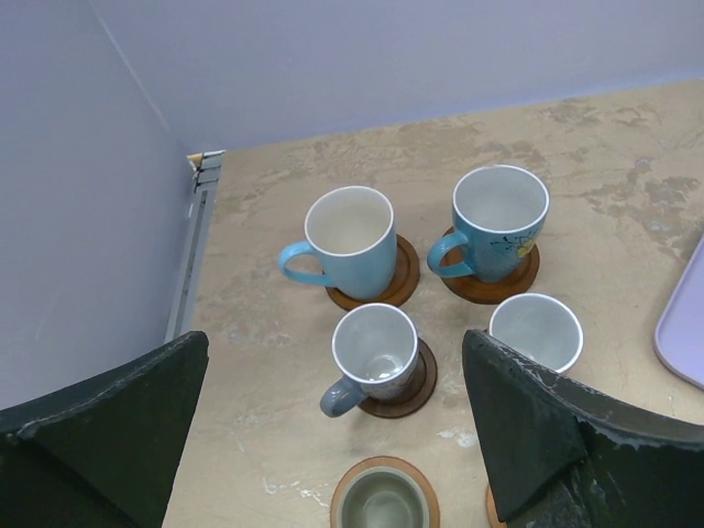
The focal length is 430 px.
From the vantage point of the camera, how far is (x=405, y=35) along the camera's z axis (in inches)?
21.15

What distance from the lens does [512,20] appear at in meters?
0.527

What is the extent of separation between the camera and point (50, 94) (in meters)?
0.409

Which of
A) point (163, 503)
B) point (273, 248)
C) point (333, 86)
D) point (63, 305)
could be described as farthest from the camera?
point (333, 86)

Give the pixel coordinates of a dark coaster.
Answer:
(416, 387)

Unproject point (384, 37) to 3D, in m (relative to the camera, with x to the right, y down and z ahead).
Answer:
(0.034, -0.290, 0.537)

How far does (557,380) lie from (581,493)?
0.099 feet

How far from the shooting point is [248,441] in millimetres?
407

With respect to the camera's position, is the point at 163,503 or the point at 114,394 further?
the point at 163,503

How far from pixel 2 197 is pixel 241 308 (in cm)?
23.8

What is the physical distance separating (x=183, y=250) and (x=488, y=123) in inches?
18.33

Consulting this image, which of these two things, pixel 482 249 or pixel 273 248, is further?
pixel 273 248

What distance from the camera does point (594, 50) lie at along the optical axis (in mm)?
561

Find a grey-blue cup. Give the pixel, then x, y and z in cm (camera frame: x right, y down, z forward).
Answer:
(374, 350), at (1.6, 7.8, 40.6)

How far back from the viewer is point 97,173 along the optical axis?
0.459 meters

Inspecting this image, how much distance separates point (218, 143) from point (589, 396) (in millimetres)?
660

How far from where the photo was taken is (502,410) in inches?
4.28

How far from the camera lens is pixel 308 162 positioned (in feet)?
2.008

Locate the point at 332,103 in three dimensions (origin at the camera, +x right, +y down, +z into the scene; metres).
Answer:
(-0.035, -0.233, 0.608)
